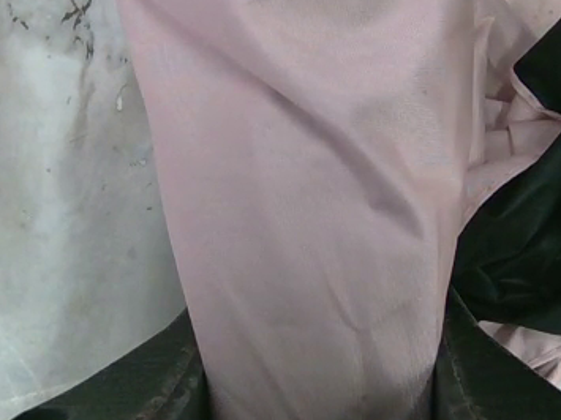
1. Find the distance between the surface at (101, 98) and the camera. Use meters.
about 0.149 meters
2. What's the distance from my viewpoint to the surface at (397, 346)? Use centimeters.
about 9.8 centimeters
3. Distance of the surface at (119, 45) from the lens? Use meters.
about 0.147 meters
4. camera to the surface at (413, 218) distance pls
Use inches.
about 3.8 inches
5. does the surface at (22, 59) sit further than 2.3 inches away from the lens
yes
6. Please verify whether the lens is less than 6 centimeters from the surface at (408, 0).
no
